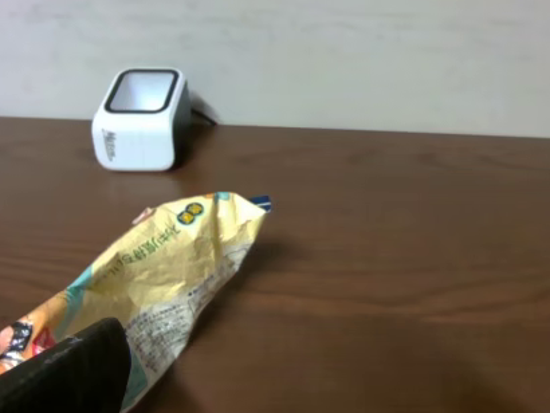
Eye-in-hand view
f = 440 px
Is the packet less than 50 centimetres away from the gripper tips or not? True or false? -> True
